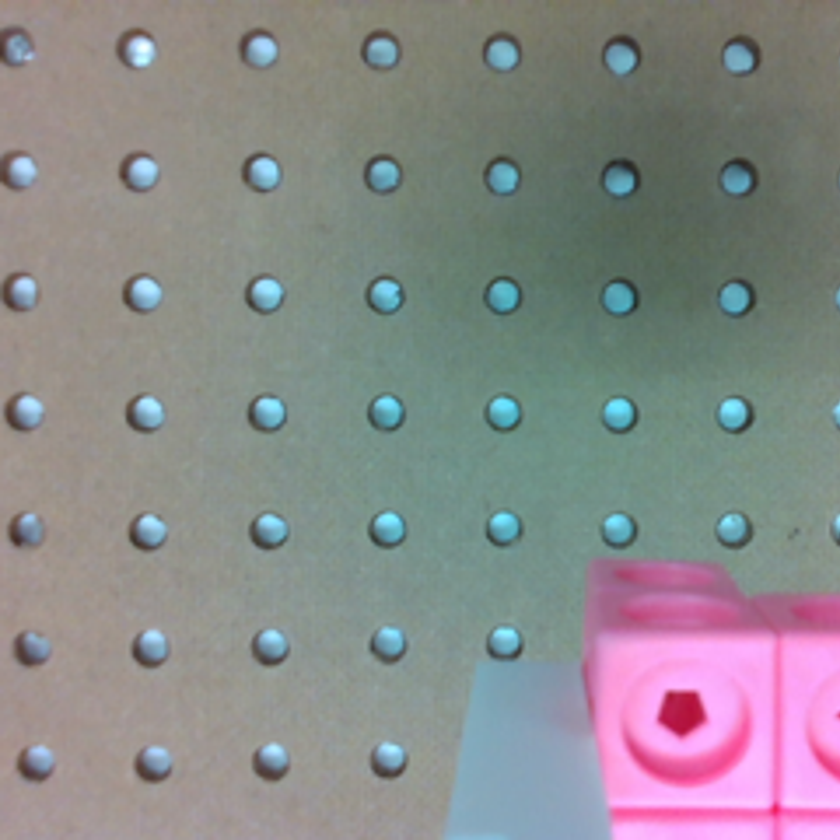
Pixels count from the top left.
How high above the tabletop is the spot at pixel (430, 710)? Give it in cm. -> 0.0 cm
